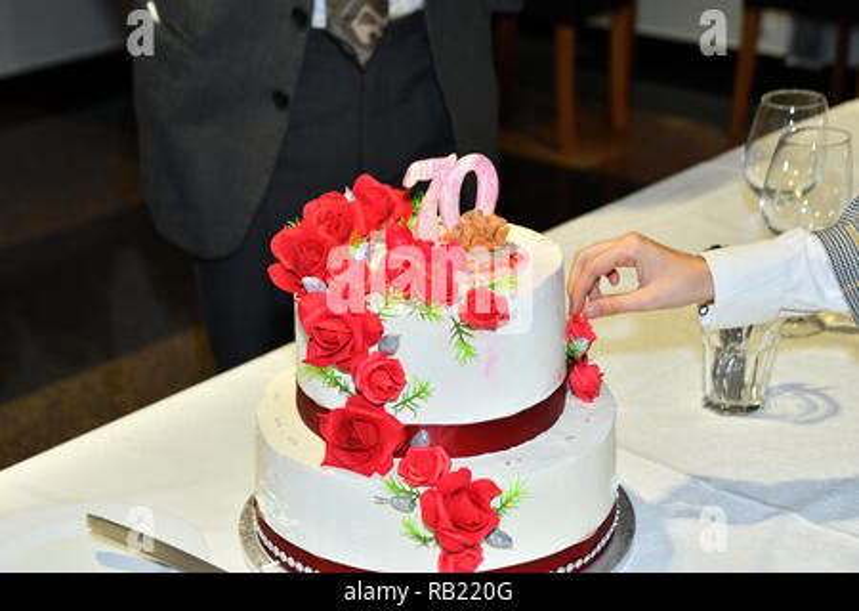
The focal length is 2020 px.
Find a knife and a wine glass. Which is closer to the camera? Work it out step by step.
Knife: pixel (153, 547), depth ≈ 171.0 cm
Wine glass: pixel (808, 189), depth ≈ 212.2 cm
Comparison: 171.0 < 212.2
Closer to the camera: knife
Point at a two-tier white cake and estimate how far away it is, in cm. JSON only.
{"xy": [430, 392], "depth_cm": 163.0}
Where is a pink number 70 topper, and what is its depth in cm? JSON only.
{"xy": [449, 189], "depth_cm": 168.8}
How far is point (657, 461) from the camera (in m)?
1.891
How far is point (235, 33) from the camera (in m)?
2.598
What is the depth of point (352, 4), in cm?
254.5
